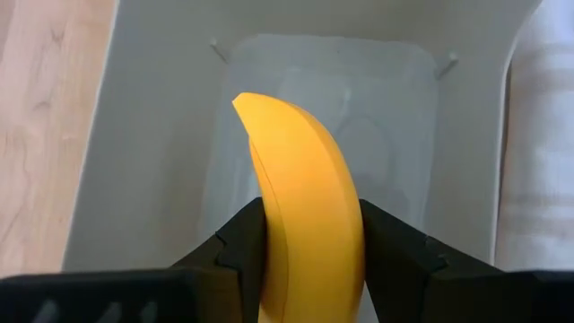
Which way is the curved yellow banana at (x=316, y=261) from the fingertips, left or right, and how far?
0.1 inches left.
